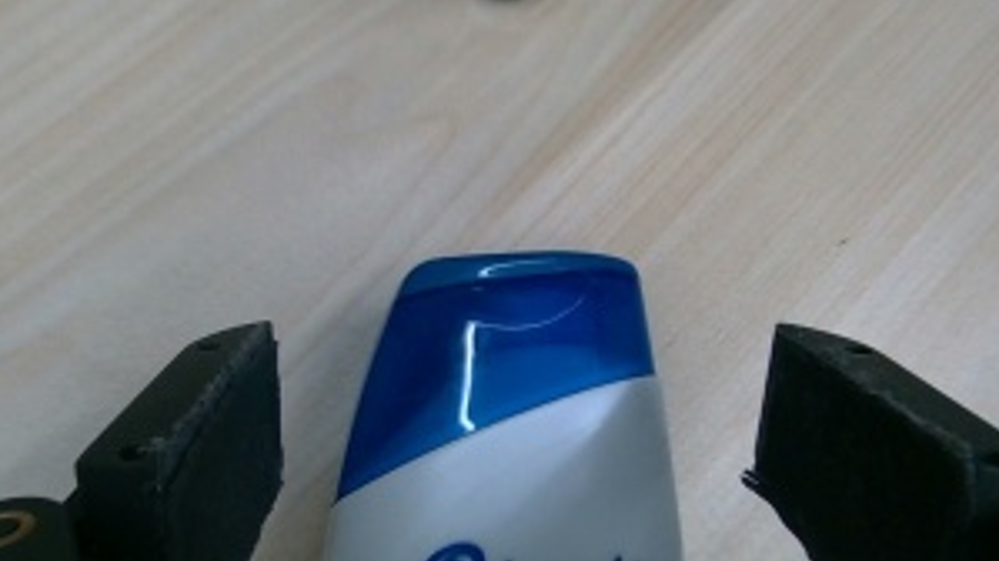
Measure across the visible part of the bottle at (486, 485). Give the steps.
Actual span: about 5.0 cm
Opposite edges: (339, 485), (673, 485)
Span in the image = 673 - 339 = 334 px
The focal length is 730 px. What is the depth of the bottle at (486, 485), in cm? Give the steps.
Distance from the camera = focal length * actual span / span in the image = 730 * 5.0 / 334 = 10.9 cm
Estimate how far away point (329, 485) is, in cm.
13.4
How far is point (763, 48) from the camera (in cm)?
16.7
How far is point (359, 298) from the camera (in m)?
0.14
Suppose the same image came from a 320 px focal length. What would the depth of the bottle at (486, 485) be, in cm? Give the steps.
Distance from the camera = focal length * actual span / span in the image = 320 * 5.0 / 334 = 4.8 cm
